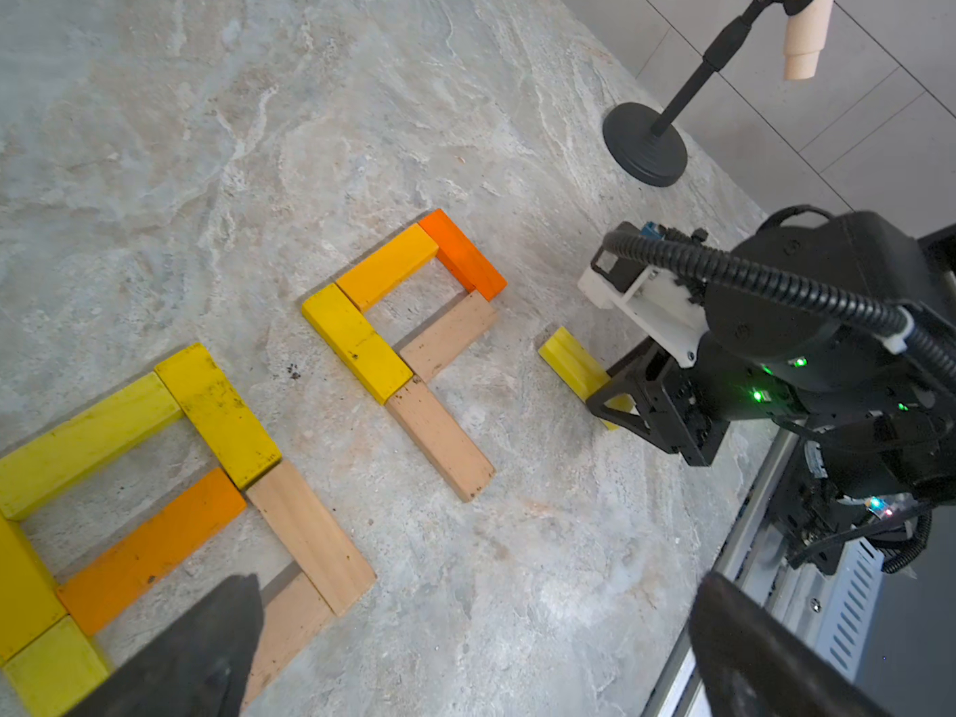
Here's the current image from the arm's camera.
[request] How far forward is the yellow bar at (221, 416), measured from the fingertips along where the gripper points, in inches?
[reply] 6.5 inches
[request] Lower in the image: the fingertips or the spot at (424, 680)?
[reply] the spot at (424, 680)
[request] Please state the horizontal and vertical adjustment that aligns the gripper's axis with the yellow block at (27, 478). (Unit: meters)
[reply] 0.235 meters left; 0.083 meters down
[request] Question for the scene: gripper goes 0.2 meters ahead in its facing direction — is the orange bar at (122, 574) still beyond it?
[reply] no
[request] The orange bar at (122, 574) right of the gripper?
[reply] no
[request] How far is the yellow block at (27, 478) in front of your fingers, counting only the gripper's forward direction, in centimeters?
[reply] 11.7 centimeters
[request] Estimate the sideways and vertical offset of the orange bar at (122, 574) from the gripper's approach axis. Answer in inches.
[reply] 7.2 inches left; 4.8 inches down
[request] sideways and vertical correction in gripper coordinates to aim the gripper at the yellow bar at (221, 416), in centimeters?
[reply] 15.6 centimeters left; 8.2 centimeters down
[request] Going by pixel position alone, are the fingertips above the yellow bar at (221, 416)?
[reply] no
